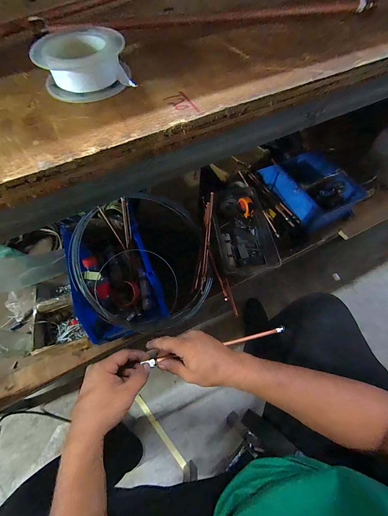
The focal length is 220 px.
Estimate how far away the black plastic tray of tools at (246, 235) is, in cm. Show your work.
Edges: (225, 186), (256, 273)
Real size ~ 32.7 cm
Apparent size = sqrt((256 - 225)**2 + (273 - 186)**2) = 92 px
Depth = focal length * real size / apparent size = 220 * 32.7 / 92 = 78.2 cm
